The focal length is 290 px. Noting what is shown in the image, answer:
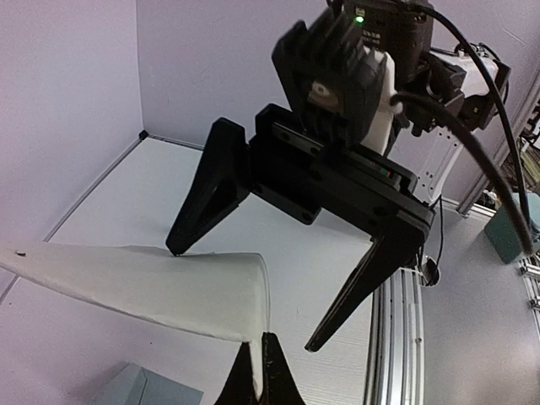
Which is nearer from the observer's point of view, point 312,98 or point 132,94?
point 312,98

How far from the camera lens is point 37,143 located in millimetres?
460

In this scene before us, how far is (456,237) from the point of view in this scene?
68.3cm

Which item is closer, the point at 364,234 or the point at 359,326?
the point at 359,326

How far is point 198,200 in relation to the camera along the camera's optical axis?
0.155 meters

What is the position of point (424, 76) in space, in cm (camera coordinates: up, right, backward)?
(10.1, 13.5, -19.9)

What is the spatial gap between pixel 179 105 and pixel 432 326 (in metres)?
0.850

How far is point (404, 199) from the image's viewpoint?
0.449 ft

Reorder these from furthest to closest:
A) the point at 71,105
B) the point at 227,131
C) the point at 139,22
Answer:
the point at 139,22 → the point at 71,105 → the point at 227,131

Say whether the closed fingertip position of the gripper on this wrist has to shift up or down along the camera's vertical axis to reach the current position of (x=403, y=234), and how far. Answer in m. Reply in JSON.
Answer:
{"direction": "up", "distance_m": 0.035}

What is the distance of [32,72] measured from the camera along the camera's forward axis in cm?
38.8

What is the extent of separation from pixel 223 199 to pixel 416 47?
0.530ft

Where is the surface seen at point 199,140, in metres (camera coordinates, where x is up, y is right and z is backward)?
(0.172, -0.188, -0.843)

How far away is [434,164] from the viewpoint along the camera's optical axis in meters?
0.466

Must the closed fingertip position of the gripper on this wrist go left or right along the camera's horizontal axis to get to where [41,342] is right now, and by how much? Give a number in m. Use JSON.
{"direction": "left", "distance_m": 0.397}

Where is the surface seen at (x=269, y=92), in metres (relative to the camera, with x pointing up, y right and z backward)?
(0.266, 0.019, -0.694)

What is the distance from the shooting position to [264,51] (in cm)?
62.4

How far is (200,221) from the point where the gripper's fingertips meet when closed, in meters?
0.087

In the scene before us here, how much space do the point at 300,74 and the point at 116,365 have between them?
1.630ft

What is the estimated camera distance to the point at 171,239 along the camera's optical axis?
15.3cm

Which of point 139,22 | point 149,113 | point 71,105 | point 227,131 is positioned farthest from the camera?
point 149,113

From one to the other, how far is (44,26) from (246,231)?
23.98 inches

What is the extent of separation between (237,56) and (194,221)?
609 millimetres

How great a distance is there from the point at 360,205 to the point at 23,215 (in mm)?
639

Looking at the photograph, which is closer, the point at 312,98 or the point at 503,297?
the point at 312,98

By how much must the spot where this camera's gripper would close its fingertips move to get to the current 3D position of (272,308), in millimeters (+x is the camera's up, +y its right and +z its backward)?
(-151, 19, -410)

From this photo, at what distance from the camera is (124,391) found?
0.349m
